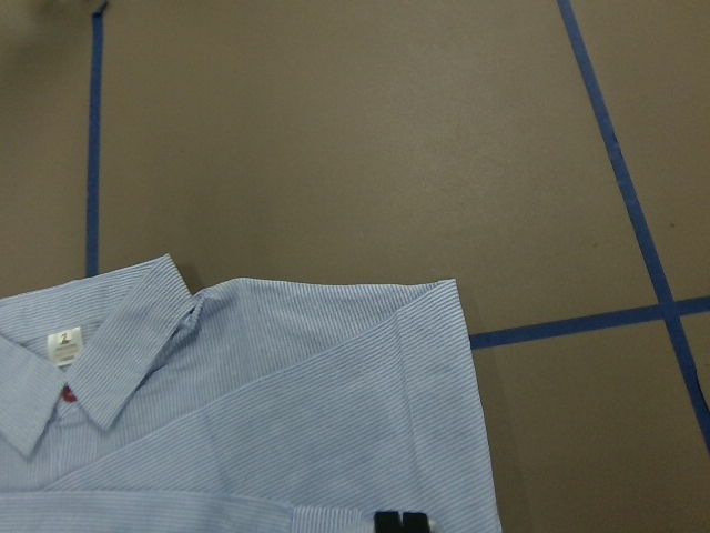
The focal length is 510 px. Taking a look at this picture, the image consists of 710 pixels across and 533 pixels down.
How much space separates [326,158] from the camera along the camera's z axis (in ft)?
1.291

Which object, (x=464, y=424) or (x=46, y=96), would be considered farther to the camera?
(x=46, y=96)

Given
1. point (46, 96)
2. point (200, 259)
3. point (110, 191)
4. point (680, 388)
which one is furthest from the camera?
point (46, 96)

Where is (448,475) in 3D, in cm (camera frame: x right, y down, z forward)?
(5.7, 12.9, 31.5)

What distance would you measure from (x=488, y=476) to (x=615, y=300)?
143 millimetres

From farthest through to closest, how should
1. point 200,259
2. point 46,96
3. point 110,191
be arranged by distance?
point 46,96
point 110,191
point 200,259

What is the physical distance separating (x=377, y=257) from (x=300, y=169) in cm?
9.4

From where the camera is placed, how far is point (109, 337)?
354mm

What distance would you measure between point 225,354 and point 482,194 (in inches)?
8.44

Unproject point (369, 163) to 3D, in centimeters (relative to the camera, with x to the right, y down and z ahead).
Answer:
(1.0, -7.7, 38.8)

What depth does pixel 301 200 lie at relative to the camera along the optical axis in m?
0.384

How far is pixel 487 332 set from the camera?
1.123ft

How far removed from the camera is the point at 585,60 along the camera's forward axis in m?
0.402

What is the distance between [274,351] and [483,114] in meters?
0.236

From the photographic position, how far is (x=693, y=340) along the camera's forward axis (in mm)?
329

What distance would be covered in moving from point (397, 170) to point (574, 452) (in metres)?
0.224

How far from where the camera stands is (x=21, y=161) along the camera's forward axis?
1.376ft

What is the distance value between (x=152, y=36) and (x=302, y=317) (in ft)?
0.954

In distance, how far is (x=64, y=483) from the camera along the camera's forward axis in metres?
0.329

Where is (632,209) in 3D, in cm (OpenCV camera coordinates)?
(19.4, -3.9, 36.0)

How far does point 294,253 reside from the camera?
0.371 m

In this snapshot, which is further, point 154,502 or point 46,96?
point 46,96
